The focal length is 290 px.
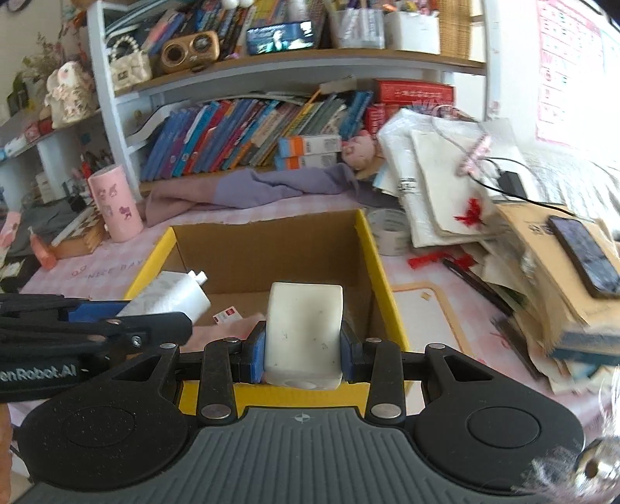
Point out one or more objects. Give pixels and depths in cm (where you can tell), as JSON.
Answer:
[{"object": "purple cloth", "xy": [248, 190], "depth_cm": 59.7}, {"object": "phone", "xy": [586, 249]}, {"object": "pink cylinder cup", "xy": [115, 204], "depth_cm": 50.3}, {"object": "bookshelf", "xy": [252, 132], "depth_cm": 65.8}, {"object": "box", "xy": [376, 270], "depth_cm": 23.9}]

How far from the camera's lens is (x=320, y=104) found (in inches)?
24.31

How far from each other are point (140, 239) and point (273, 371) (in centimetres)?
54.9

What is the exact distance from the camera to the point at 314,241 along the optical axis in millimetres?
338

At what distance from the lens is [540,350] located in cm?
23.6

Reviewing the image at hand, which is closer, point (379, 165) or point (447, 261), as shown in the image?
point (447, 261)

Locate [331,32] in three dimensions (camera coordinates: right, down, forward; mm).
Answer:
(67, -479, 477)

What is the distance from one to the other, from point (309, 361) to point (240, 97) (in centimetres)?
67.5

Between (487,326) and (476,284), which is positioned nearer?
(487,326)

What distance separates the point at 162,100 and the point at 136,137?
0.793 feet

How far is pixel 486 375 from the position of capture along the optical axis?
0.204 ft

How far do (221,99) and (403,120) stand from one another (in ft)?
1.41

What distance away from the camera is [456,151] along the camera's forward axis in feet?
1.49

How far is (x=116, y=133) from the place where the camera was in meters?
0.57

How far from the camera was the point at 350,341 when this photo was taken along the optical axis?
0.345ft

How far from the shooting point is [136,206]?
0.60 metres

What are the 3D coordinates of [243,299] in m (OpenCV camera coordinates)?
(-0.075, 0.055, 0.380)

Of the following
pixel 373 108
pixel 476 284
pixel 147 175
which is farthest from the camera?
pixel 147 175
